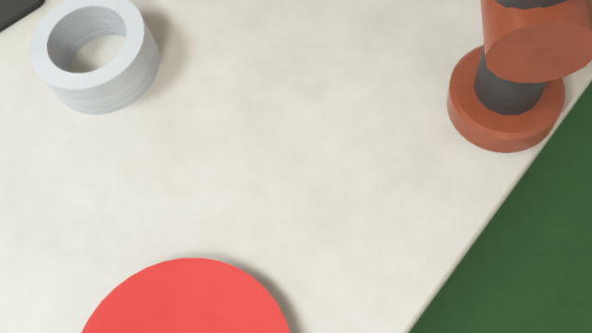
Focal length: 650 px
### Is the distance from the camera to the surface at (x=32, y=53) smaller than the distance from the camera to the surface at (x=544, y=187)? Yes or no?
yes

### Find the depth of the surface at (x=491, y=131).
approximately 0.542 m

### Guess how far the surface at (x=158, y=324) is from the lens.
approximately 0.539 m

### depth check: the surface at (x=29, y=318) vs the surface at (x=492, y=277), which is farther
the surface at (x=492, y=277)

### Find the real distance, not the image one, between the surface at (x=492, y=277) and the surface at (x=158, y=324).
approximately 0.774 m

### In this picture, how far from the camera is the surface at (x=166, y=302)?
approximately 0.542 m

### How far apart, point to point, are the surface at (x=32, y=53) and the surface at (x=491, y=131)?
approximately 0.421 m

